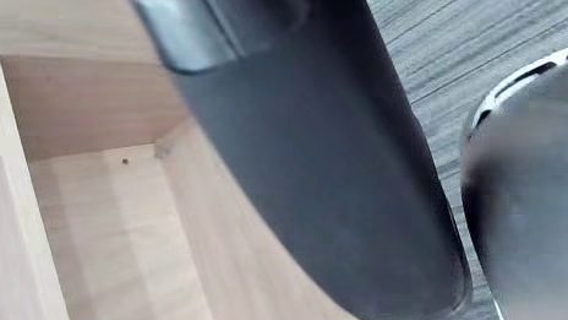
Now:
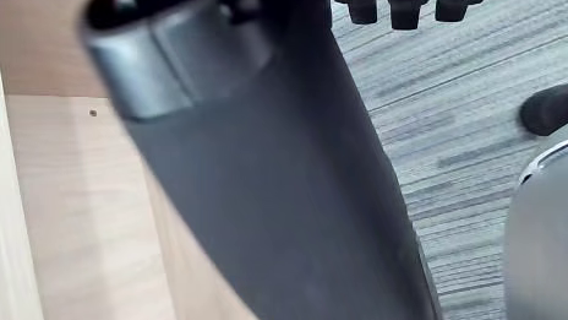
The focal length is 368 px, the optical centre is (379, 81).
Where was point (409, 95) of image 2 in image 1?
hidden
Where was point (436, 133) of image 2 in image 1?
hidden
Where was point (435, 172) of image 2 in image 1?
hidden
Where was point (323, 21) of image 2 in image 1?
on the gripper
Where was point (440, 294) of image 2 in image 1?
hidden
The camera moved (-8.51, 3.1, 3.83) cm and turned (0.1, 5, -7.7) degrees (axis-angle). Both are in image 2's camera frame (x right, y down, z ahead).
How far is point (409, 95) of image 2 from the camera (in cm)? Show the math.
Same point in image 1: hidden, so can't triangulate
Estimated depth ≈ 61.3 cm
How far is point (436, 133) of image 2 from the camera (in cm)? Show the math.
Same point in image 1: hidden, so can't triangulate
Estimated depth ≈ 59.3 cm
